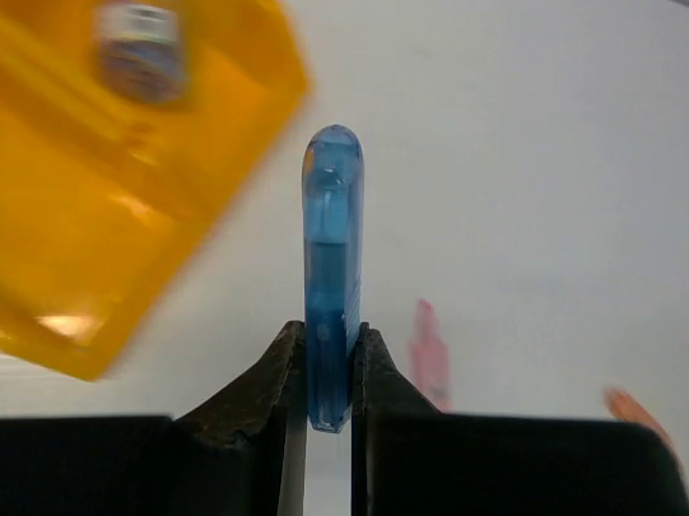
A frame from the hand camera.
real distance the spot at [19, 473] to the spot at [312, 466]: 33.5 cm.
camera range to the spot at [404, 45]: 41.9 cm.
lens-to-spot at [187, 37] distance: 33.9 cm.
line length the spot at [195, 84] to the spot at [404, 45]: 17.8 cm.
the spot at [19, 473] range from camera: 3.1 cm.
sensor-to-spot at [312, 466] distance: 34.0 cm.
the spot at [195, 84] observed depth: 34.4 cm.
